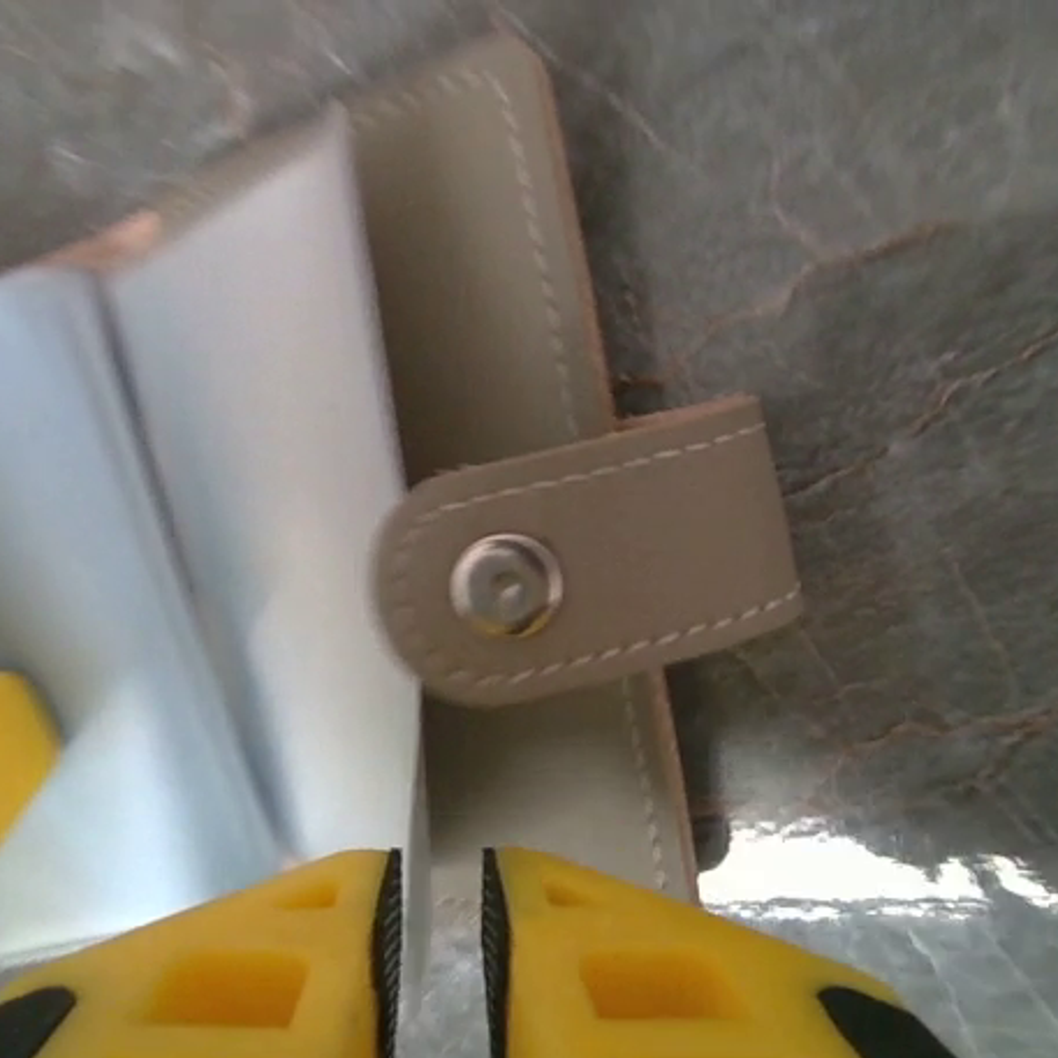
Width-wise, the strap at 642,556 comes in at 2.3 cm.
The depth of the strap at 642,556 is 8.5 cm.
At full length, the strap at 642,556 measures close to 4.0 cm.
